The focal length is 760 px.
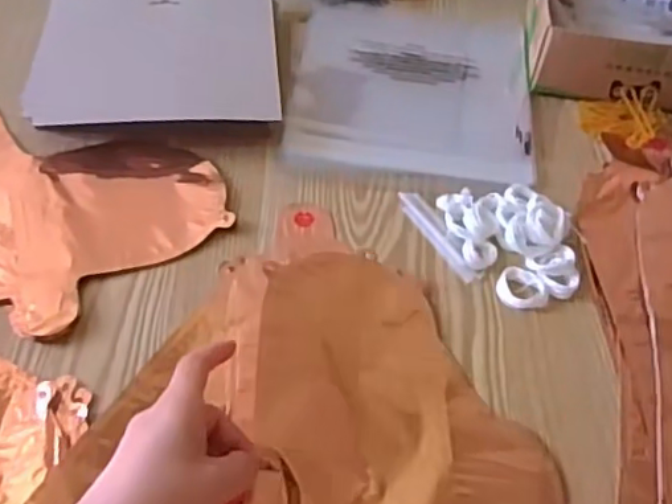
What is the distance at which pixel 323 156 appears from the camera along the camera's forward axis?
2.042 ft

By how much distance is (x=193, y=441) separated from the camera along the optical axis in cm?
40.2

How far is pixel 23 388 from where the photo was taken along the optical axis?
0.481 meters

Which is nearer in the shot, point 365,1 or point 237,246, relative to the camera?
point 237,246

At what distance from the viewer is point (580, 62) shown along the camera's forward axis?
653 mm

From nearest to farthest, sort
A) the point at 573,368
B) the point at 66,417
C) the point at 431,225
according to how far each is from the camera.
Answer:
1. the point at 66,417
2. the point at 573,368
3. the point at 431,225

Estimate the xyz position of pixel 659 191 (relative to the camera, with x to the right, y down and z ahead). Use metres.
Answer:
(0.258, -0.049, 0.613)

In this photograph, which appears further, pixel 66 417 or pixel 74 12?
pixel 74 12

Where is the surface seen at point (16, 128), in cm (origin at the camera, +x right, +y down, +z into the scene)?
(-26.2, -10.1, 61.2)

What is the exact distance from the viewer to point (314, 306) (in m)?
0.516

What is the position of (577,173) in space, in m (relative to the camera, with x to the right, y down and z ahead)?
(0.194, -0.064, 0.617)

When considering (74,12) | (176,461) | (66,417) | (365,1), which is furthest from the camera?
(365,1)

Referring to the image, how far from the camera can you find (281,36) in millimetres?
707

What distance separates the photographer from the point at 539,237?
56.5 cm

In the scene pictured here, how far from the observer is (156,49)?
25.61 inches

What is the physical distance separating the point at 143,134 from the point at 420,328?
27.9 centimetres

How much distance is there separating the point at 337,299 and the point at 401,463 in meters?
0.116

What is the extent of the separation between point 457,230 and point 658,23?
32.1 centimetres

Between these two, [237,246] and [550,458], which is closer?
[550,458]

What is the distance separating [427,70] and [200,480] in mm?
432

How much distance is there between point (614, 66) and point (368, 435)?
39.3 centimetres

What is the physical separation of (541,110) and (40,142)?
17.08 inches

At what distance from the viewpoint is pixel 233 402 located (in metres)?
0.493
